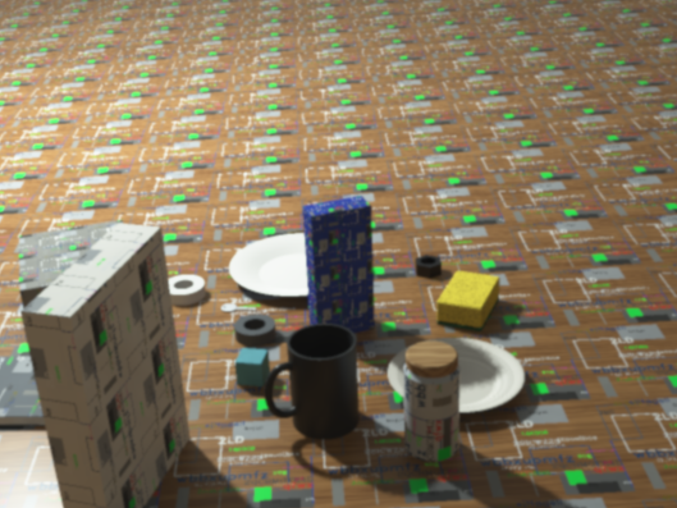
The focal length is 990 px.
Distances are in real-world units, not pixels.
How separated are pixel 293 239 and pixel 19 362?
0.51 metres

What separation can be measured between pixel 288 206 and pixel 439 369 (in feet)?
2.59

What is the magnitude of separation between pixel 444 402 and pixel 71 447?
40.5 cm

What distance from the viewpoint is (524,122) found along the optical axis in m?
2.16

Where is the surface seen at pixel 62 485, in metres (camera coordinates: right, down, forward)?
(-0.285, 0.239, 1.003)

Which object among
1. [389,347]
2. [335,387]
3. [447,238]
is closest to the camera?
[335,387]

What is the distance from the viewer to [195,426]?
1217mm

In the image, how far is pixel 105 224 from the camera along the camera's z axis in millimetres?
1628

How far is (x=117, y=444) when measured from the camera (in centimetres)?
100.9

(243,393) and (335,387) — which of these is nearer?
(335,387)

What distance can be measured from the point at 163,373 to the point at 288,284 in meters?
0.45

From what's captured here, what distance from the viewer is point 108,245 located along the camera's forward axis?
1.03 m

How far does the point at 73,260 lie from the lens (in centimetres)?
151.2

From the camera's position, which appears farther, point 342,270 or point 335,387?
point 342,270

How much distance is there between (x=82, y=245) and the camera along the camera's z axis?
5.119 feet

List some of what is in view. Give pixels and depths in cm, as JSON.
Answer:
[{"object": "box", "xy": [109, 381], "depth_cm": 98.2}, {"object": "sponge", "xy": [467, 301], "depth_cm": 139.5}]

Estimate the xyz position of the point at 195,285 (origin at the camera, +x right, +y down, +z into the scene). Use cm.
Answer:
(-22.0, 4.9, 151.0)

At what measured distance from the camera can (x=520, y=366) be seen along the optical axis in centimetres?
127.6
